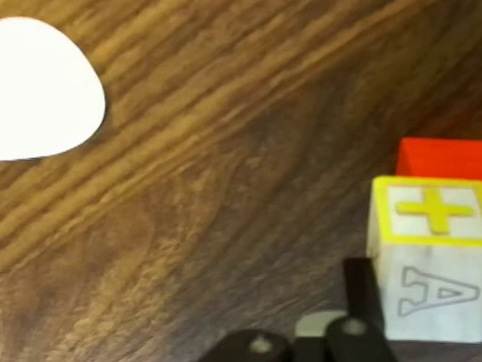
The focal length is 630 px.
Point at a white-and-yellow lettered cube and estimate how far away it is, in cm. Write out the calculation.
Pixel: (438, 233)
Edge pixels: (436, 341), (441, 180)
Size in pixels = √((441 − 436)² + (341 − 180)²) = 161 px
Real size ≈ 4.0 cm
Distance = focal length × real size ÷ size in pixels = 630 × 4.0 ÷ 161 = 15.7 cm
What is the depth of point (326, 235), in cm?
21.2
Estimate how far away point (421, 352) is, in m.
0.242
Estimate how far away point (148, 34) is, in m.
0.175
